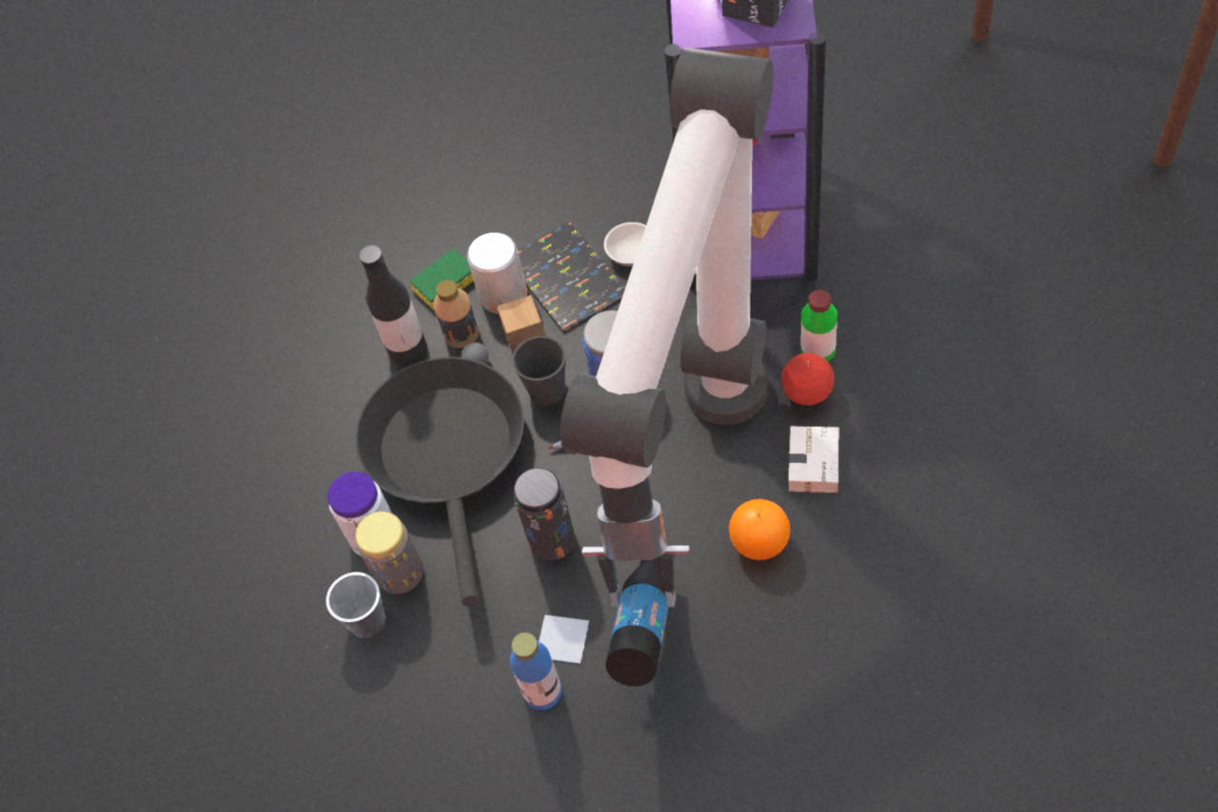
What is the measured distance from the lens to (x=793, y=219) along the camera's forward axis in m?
2.17

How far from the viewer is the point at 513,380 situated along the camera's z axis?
206.8 centimetres

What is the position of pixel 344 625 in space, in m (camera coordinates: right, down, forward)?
(-0.341, 0.284, 1.826)

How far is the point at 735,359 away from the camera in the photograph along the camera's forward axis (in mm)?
1881

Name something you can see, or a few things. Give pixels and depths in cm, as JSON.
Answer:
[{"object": "jar", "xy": [389, 552], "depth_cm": 180.5}, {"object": "bottle", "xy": [819, 325], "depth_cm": 195.3}]

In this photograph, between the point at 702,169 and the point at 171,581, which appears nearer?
the point at 702,169

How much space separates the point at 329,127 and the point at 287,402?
0.55 meters

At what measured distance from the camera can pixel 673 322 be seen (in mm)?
1578

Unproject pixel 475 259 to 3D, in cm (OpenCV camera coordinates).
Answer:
(-19.5, -21.4, 205.6)

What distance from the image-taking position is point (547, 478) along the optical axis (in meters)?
1.80

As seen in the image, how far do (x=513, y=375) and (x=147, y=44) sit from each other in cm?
103.5

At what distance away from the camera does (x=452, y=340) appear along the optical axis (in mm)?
2097

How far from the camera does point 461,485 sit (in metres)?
1.98

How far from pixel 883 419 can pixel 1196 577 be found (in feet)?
1.48

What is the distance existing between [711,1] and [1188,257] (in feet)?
2.71

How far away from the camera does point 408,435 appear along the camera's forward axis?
2031 millimetres

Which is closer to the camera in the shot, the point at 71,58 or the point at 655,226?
the point at 655,226

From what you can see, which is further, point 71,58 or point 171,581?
point 71,58
